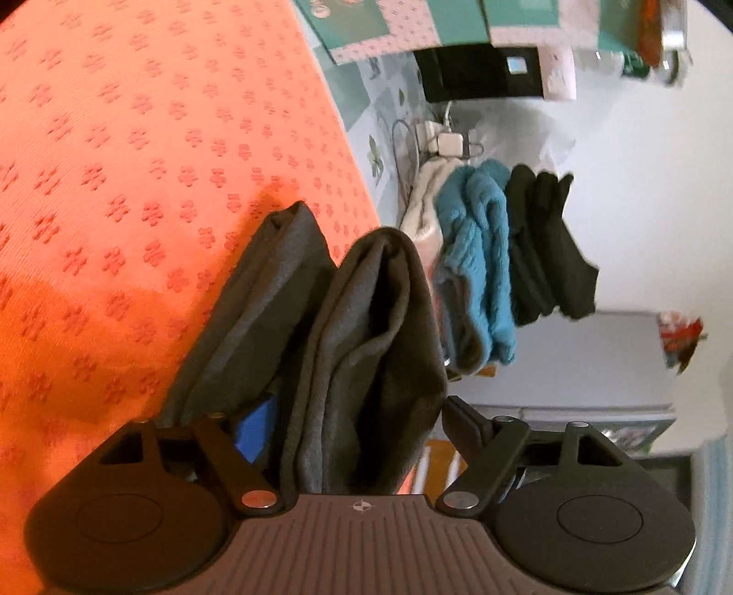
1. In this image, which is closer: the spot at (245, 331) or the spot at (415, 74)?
spot at (245, 331)
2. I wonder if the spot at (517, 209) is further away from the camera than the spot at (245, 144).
Yes
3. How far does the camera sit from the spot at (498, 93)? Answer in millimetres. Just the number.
602
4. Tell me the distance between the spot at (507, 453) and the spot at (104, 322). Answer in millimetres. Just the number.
141
